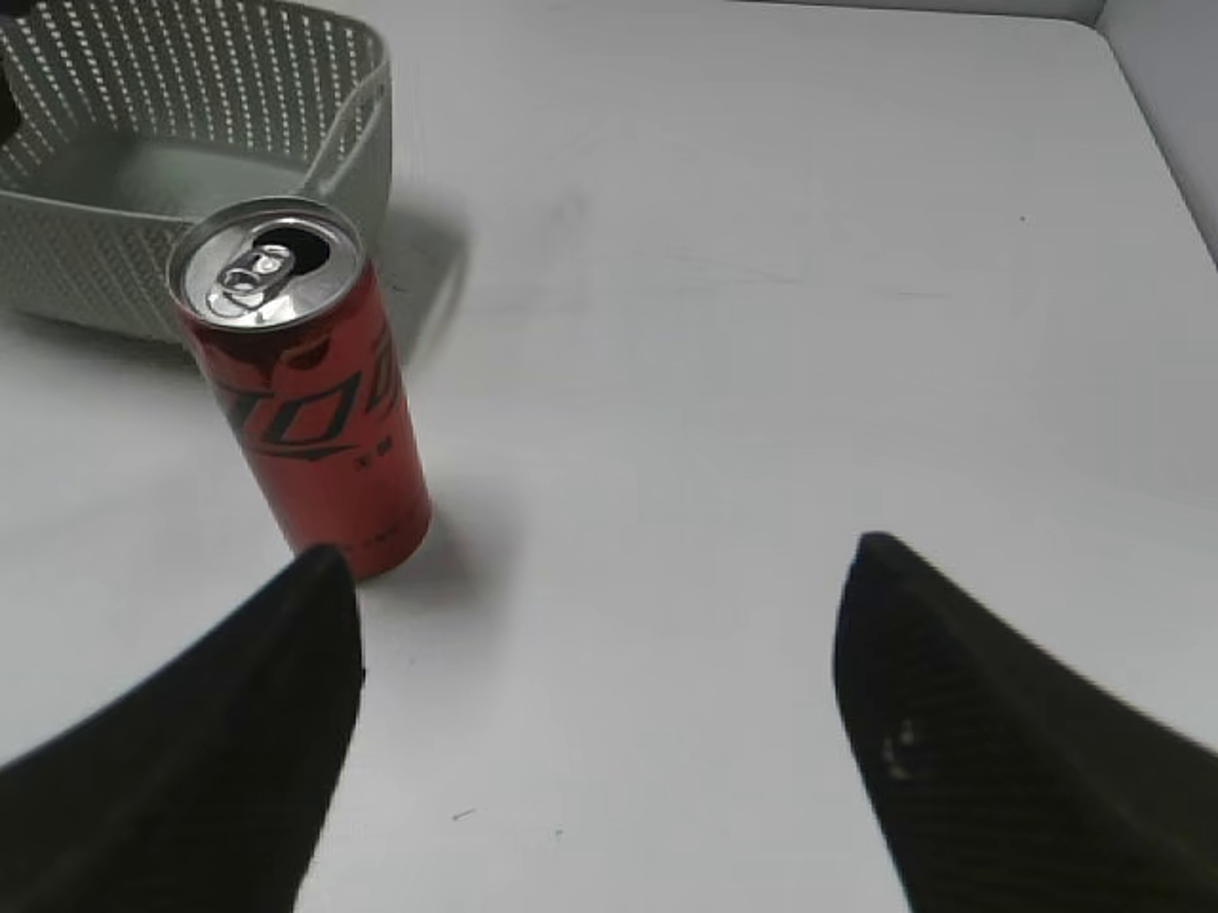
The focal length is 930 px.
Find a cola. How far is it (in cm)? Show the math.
Location: (305, 381)
Edges: (231, 427), (393, 346)
Size in pixels = √((393 − 231)² + (427 − 346)²) = 181 px
Actual size ≈ 5.3 cm
Distance = focal length × actual size / size in pixels = 930 × 5.3 / 181 = 27.2 cm
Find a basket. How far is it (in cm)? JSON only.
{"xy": [191, 132], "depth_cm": 49.3}
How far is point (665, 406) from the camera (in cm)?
41.0
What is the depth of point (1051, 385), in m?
0.421
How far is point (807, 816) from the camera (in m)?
0.303
